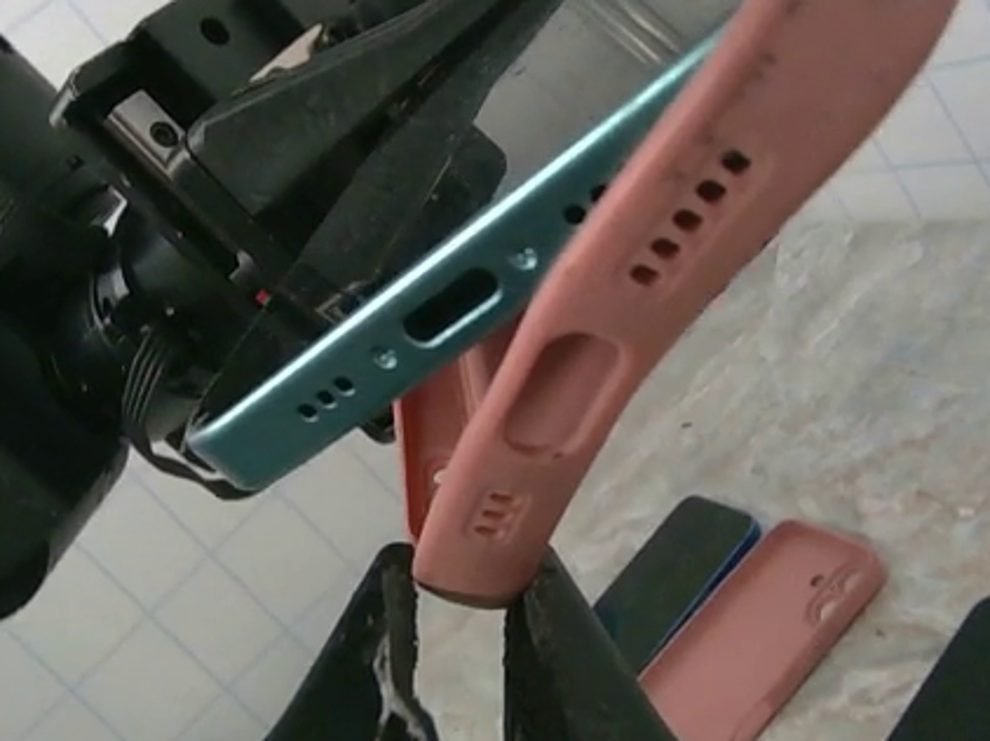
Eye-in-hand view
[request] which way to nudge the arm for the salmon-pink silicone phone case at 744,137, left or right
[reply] right
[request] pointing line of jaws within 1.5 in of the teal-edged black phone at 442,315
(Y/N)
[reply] Y
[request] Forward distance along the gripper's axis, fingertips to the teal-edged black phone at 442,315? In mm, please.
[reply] 12
